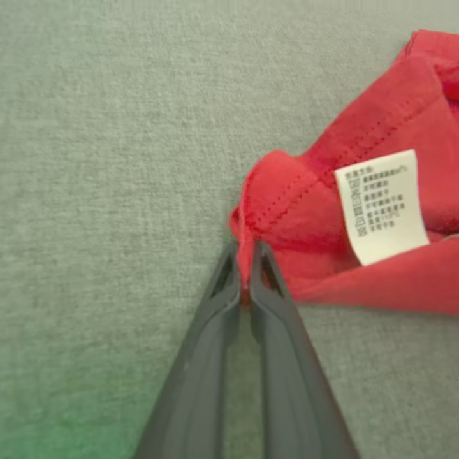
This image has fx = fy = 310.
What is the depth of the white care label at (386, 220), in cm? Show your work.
True size ≈ 3.1 cm
Opposite edges: (374, 159), (393, 255)
Size in the image = sqrt((393 - 374)^2 + (255 - 159)^2) = 98 px
Distance from the camera = focal length * true size / size in the image = 310 * 3.1 / 98 = 9.8 cm
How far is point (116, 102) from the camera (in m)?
0.114
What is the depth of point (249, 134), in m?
0.121
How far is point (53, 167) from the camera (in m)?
0.097
